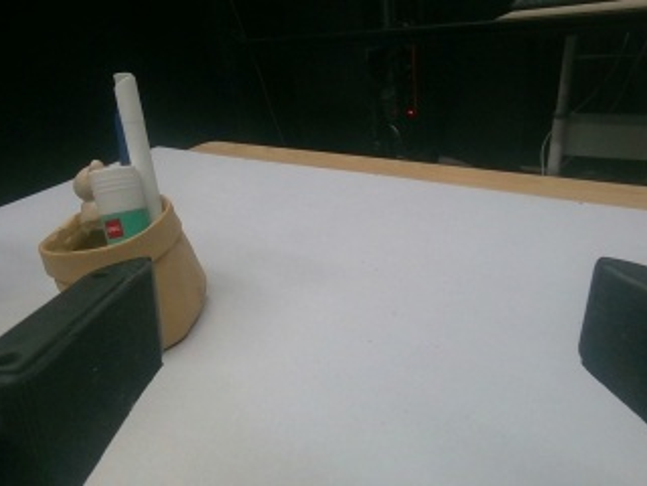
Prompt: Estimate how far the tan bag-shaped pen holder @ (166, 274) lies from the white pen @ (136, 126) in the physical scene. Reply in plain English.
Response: From the white pen @ (136, 126) to the tan bag-shaped pen holder @ (166, 274) it is 9.0 centimetres.

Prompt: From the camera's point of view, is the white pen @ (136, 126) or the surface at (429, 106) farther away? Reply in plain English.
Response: From the camera's viewpoint, the farther of the surface at (429, 106) and the white pen @ (136, 126) is the surface at (429, 106).

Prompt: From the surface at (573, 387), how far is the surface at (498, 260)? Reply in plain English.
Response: The actual distance between the surface at (573, 387) and the surface at (498, 260) is close to 11.5 centimetres.

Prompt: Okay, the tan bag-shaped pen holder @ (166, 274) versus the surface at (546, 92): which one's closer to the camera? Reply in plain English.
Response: In this photo, of the tan bag-shaped pen holder @ (166, 274) and the surface at (546, 92), the one closer to the camera is the tan bag-shaped pen holder @ (166, 274).

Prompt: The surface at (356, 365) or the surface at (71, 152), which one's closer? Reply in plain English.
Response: The surface at (71, 152) and the surface at (356, 365) differ in depth, and the closer of them is the surface at (356, 365).

